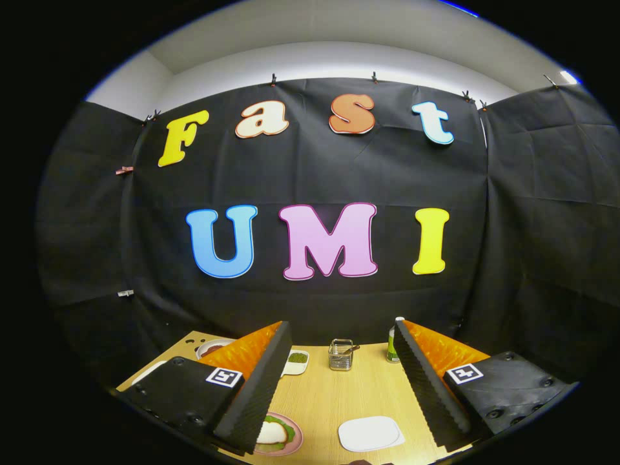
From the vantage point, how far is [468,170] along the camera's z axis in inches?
28.71

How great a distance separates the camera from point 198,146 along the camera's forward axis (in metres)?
0.81

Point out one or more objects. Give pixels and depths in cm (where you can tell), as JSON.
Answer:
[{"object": "green bottle", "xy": [391, 349]}, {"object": "round bowl", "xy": [212, 347]}, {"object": "small metal toaster rack", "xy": [341, 355], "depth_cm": 54.0}, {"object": "white tray", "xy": [369, 433]}, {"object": "pale bread slice", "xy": [272, 431]}, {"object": "wooden table", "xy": [338, 400]}]

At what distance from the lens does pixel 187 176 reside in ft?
2.67

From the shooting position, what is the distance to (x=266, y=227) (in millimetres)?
781

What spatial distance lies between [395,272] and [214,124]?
3.622 ft

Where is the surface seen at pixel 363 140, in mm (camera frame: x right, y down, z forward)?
(197, -425, 752)

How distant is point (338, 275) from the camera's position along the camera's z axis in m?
0.76

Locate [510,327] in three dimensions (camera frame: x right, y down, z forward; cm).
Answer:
(84.5, 47.6, 50.3)

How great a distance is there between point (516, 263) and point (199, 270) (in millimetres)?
1362

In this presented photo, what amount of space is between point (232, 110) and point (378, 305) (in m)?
1.19

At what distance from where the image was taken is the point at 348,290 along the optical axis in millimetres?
761

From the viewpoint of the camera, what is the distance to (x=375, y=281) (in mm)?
755

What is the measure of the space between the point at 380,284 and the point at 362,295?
0.08m

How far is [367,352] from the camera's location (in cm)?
63.9
